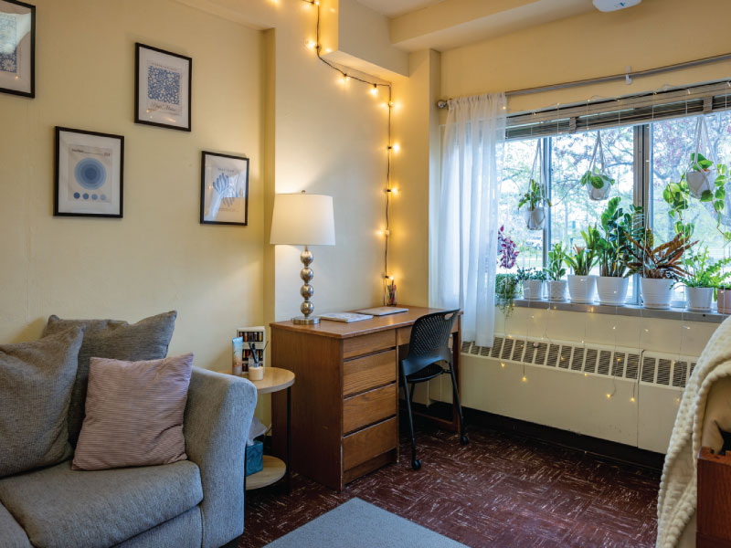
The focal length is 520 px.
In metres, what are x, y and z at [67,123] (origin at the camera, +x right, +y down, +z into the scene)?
(-1.31, -0.66, 2.30)

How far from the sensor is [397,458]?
118 inches

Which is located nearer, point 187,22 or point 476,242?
point 187,22

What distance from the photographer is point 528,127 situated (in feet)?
11.4

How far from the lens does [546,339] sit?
3.32 meters

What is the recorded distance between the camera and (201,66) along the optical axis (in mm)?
2783

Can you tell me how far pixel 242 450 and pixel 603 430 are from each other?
2.10 m

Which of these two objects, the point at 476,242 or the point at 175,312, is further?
the point at 476,242

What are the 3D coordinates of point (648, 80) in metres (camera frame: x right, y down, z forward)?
(1.58, -1.08, 2.93)

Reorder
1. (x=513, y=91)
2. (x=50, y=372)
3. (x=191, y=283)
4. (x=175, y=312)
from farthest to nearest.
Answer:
(x=513, y=91)
(x=191, y=283)
(x=175, y=312)
(x=50, y=372)

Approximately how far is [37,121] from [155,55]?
0.67 meters

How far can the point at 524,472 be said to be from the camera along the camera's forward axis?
287 centimetres

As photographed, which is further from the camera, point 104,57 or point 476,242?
point 476,242

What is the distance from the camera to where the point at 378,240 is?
12.4ft

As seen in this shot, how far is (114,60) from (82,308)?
3.81 ft

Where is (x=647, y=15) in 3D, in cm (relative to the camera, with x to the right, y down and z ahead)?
(156, -143, 290)

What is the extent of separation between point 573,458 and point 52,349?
9.05 feet

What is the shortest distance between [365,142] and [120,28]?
1.66m

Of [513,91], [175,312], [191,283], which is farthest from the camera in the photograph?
[513,91]

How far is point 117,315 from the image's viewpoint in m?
2.48

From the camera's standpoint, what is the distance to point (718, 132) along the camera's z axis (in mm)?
2842

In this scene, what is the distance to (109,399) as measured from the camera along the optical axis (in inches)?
77.2

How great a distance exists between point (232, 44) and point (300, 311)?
157 cm
